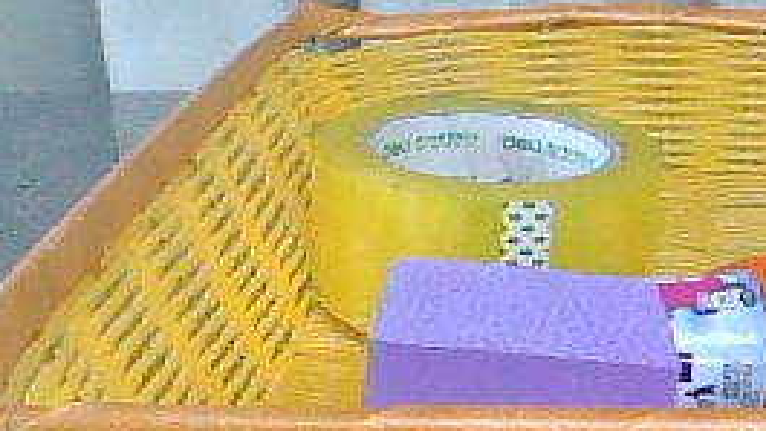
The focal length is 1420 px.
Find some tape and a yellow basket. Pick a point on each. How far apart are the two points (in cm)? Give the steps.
Tape: at (423, 177), depth ≈ 41.1 cm
Yellow basket: at (151, 374), depth ≈ 32.4 cm
Gap in the image plane ≈ 8.2 cm
Depth gap = 41.1 − 32.4 = 8.7 cm
Distance = √(gap in the image plane² + depth gap²) = √(8.2² + 8.7²) = 12.0 cm
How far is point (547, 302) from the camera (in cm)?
29.4
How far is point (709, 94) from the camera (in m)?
0.579
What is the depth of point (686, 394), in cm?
33.8
